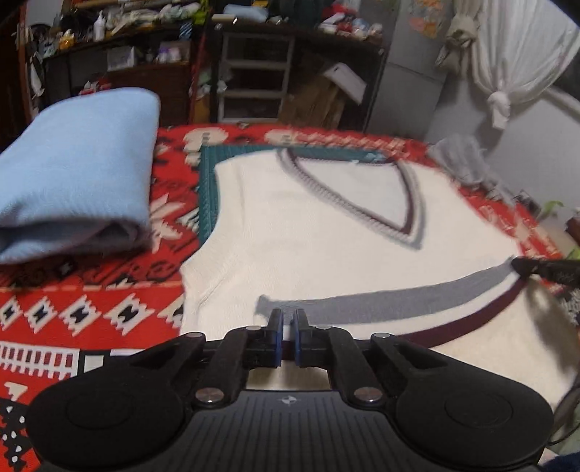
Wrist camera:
The depth of the green cutting mat at <207, 189> is 0.276 metres.
Measured point to point, the spot at pixel <309, 358> and the spot at pixel <278, 212> are 0.174 metres apart.
Between the spot at pixel <368, 297> and the green cutting mat at <207, 189>, the distance is 0.198 metres.
Between the folded light-blue garment at <73, 174> and the spot at pixel <305, 352>, the one closer to the camera is the spot at pixel <305, 352>.
